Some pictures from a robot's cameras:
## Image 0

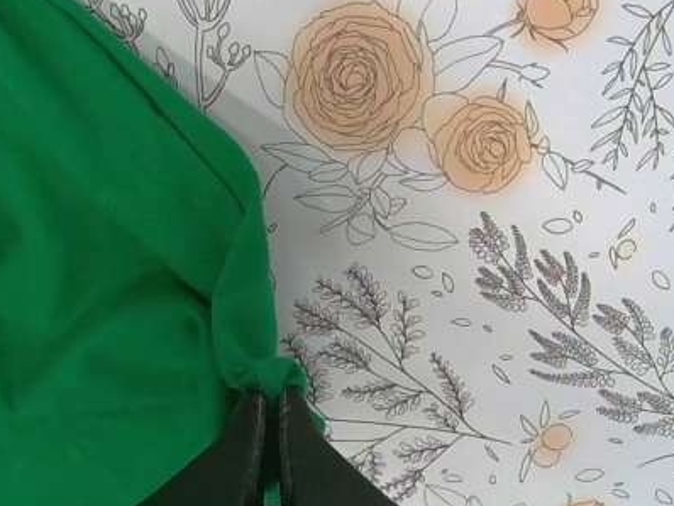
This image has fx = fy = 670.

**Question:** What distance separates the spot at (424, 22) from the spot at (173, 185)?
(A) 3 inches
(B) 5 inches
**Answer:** (A) 3 inches

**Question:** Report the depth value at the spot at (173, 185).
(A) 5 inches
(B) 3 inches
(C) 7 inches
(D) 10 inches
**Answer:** (C) 7 inches

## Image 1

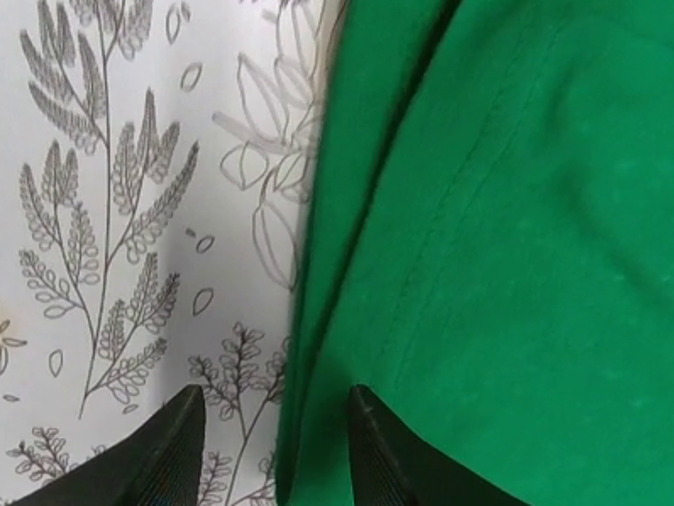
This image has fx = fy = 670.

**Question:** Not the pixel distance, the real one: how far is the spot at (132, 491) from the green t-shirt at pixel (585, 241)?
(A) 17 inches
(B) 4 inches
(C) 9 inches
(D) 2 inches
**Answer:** (B) 4 inches

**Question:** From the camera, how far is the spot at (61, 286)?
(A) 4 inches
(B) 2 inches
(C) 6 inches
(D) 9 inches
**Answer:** (C) 6 inches

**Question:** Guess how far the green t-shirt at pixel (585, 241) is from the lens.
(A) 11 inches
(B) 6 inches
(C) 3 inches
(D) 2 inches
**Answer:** (B) 6 inches

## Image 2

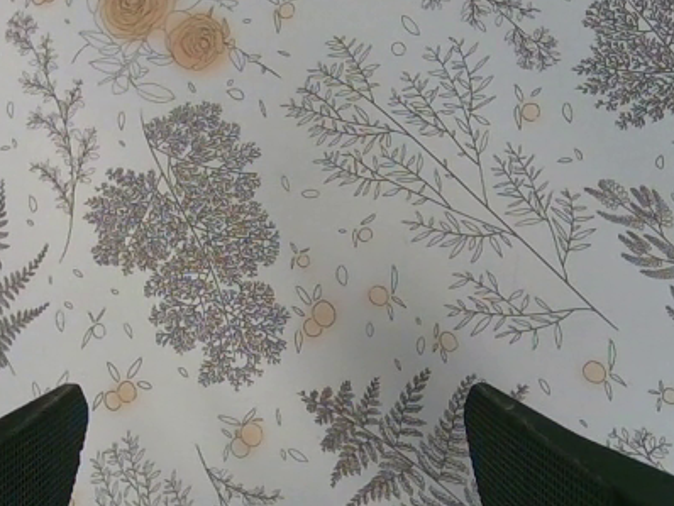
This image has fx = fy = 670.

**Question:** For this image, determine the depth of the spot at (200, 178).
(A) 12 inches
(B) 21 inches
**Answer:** (A) 12 inches

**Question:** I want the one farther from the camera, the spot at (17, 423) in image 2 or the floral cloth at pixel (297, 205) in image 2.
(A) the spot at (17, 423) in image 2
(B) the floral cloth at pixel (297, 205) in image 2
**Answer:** (B) the floral cloth at pixel (297, 205) in image 2

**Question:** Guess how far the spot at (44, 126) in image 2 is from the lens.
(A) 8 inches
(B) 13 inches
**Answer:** (B) 13 inches

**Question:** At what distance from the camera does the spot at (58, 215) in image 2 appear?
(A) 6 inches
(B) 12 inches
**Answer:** (B) 12 inches

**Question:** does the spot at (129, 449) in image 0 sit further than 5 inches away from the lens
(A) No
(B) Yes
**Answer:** (B) Yes

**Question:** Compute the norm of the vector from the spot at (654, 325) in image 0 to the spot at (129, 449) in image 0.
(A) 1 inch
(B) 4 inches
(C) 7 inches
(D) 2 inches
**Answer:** (C) 7 inches

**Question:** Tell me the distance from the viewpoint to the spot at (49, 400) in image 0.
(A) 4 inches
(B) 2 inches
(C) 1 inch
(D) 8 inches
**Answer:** (D) 8 inches

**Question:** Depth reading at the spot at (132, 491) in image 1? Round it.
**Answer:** 3 inches.

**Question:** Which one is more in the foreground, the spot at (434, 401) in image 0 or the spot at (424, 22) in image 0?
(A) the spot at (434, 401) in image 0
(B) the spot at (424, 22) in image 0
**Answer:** (B) the spot at (424, 22) in image 0

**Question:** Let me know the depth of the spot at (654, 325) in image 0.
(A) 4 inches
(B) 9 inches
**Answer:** (B) 9 inches

